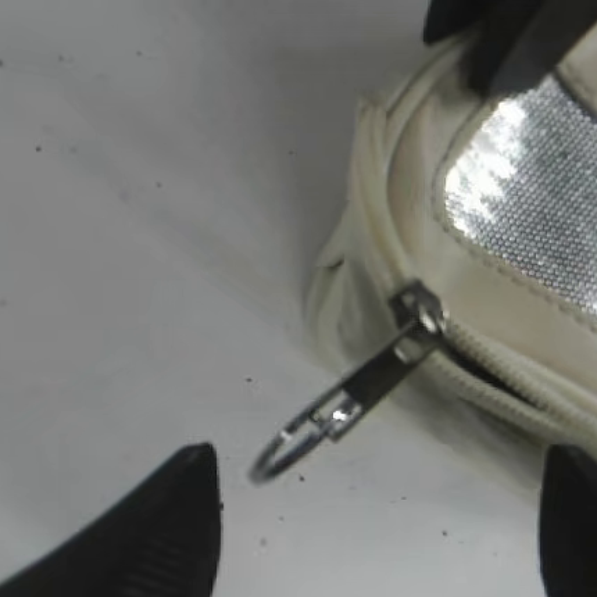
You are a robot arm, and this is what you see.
Excluding the object nearer the left edge of the view, which one remains, the zipper at (515, 390) or the slider at (415, 313)?
Answer: the zipper
If this photo is mirrored horizontally, which side of the zipper at (515, 390) will the slider at (415, 313) be on, left or right?
Answer: right
